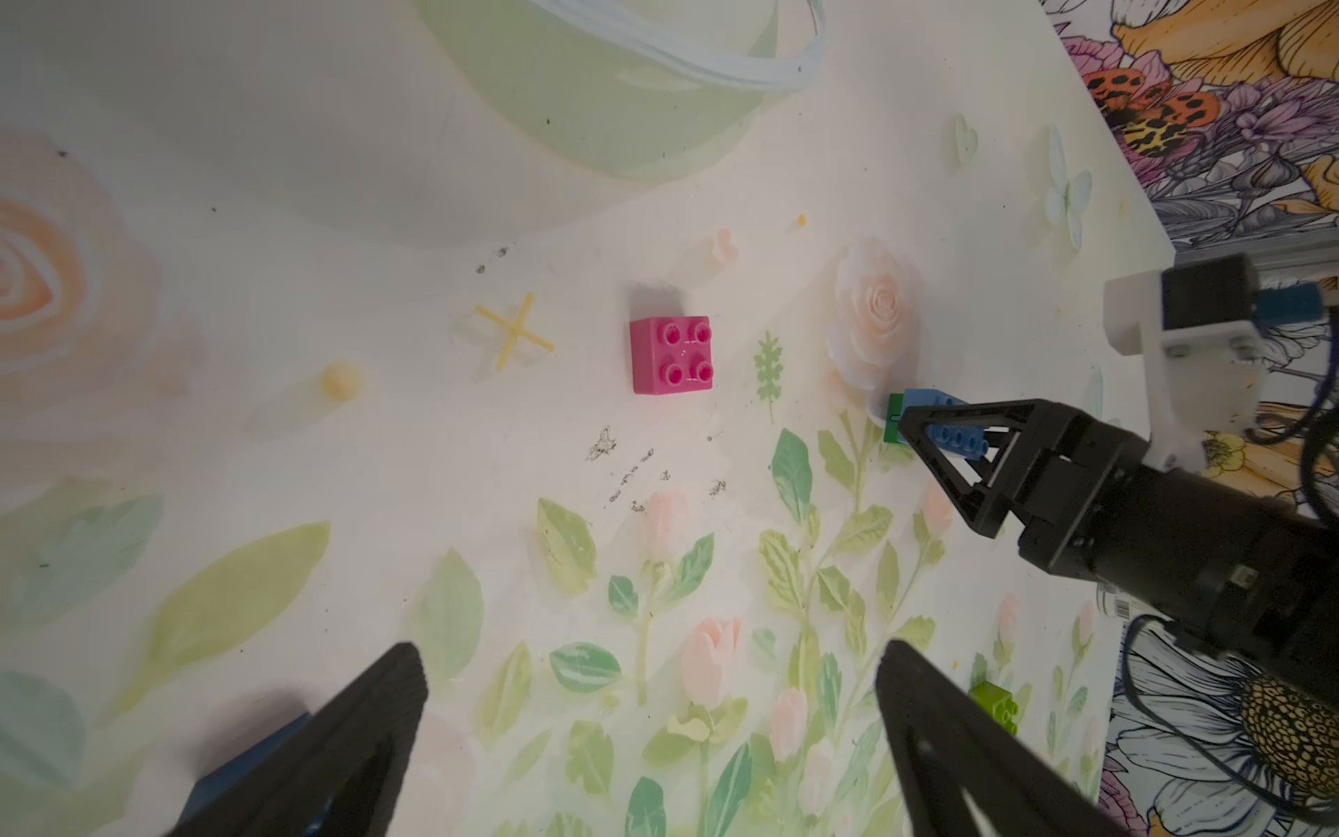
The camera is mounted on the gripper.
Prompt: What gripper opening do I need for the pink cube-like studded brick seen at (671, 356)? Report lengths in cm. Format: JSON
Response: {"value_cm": 3.6}

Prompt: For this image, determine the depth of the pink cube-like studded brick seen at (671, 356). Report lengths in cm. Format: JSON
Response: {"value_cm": 20.5}

